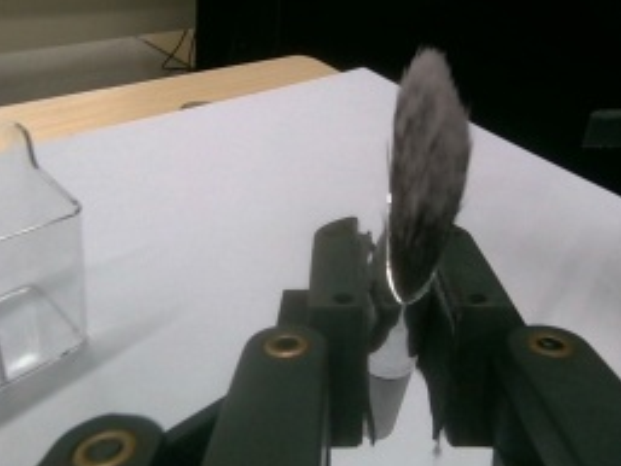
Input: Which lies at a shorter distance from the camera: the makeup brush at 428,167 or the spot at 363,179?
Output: makeup brush at 428,167
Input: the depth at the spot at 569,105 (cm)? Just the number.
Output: 96.3
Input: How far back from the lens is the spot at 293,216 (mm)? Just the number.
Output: 402
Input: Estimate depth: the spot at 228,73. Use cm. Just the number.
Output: 63.9
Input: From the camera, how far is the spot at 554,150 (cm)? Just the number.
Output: 101.0
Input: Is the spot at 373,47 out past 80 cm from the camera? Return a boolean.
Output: True
